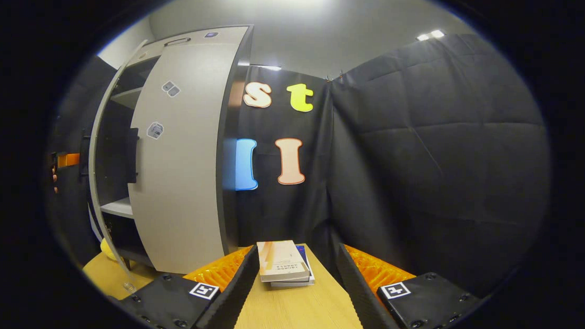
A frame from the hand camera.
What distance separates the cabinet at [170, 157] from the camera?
326 mm
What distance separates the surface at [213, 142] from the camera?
357 mm
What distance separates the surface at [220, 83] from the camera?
354 mm
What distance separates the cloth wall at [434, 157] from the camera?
449 mm
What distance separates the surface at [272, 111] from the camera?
965 mm
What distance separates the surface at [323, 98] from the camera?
1132 mm
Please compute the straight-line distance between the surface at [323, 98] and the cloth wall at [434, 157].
907 mm
